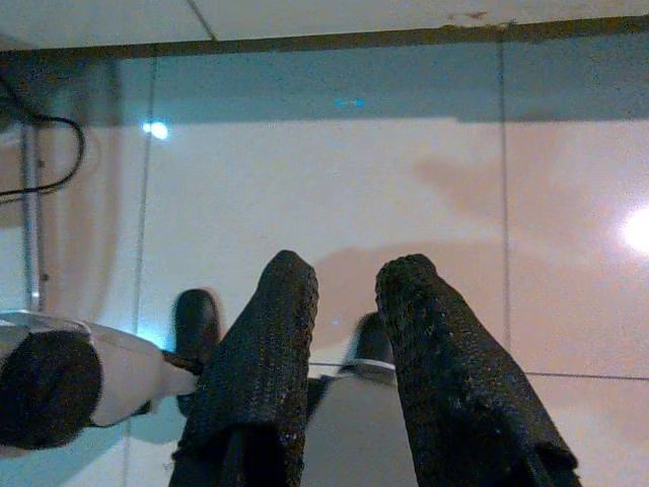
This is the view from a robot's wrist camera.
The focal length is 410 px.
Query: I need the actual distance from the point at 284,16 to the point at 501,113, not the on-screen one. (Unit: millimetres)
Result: 340
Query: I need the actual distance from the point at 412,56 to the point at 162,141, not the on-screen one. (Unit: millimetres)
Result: 426
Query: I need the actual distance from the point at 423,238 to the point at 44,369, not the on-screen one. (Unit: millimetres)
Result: 478
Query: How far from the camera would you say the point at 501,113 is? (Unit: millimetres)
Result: 611
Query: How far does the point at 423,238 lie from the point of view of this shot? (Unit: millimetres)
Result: 610
